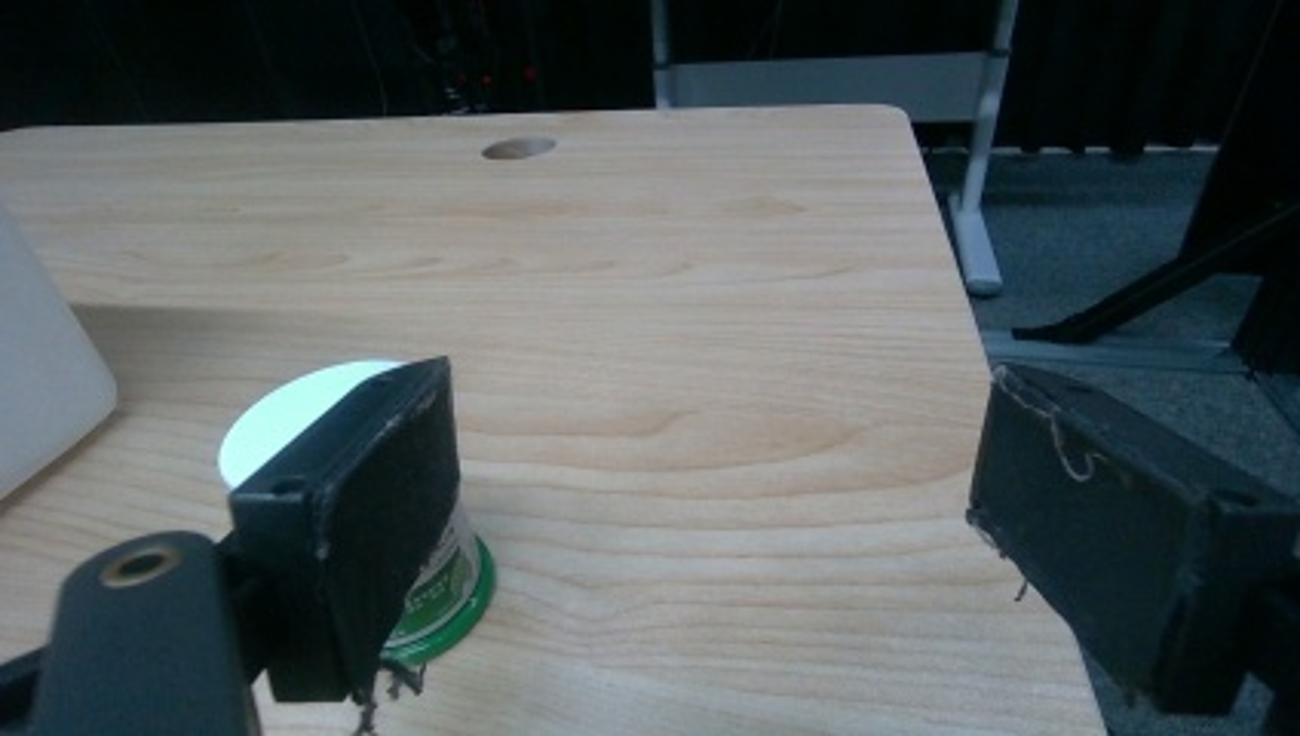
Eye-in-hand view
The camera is 131 millimetres above the work surface.
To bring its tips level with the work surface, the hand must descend 60 millimetres.
